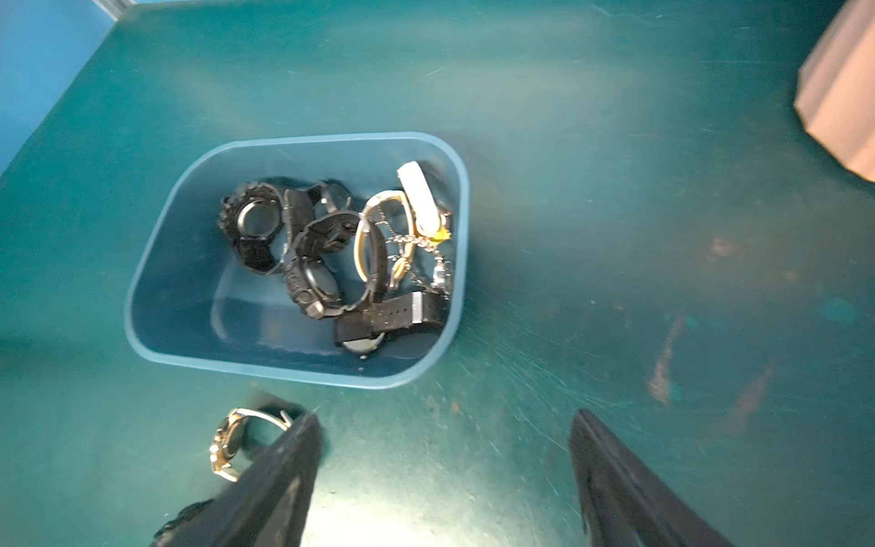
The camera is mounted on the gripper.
[request] What's the left-right, up-down, front-back correction to get the jaws on the cream strap at (393, 194), in centimeters? Round it. Answer in a sentence.
[reply] For the jaws to reach the cream strap at (393, 194), they need to travel 4 centimeters to the left, 2 centimeters up and 19 centimeters forward.
